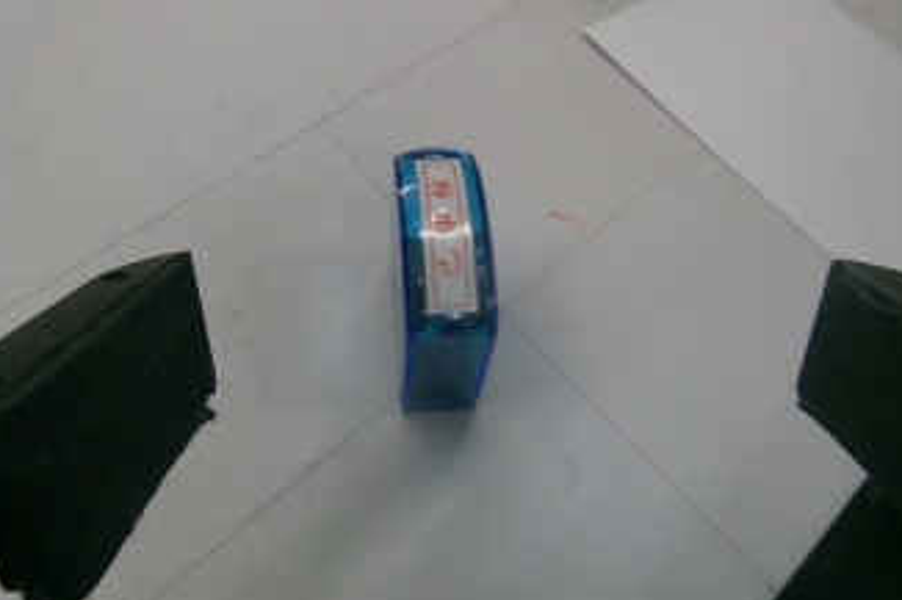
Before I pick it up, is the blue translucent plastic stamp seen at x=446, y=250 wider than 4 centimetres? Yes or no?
No
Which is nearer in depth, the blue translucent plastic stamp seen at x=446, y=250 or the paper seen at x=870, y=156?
blue translucent plastic stamp
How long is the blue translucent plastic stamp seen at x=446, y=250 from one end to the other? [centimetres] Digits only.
6.6
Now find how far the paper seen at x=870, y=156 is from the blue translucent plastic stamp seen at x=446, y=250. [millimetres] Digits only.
189
